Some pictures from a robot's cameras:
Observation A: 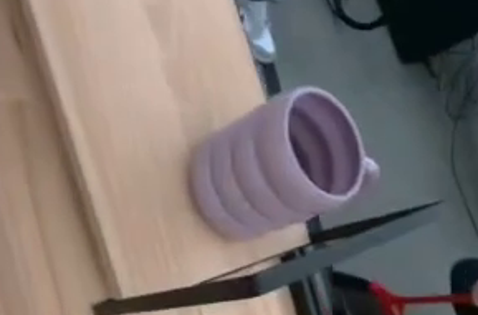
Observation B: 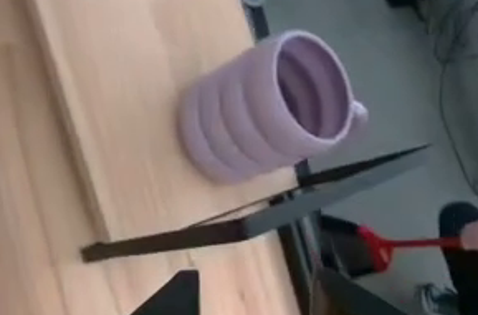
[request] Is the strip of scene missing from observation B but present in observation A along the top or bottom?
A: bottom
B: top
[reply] B
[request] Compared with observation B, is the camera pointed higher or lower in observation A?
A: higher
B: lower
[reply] A
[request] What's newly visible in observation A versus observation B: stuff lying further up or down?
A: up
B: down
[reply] A
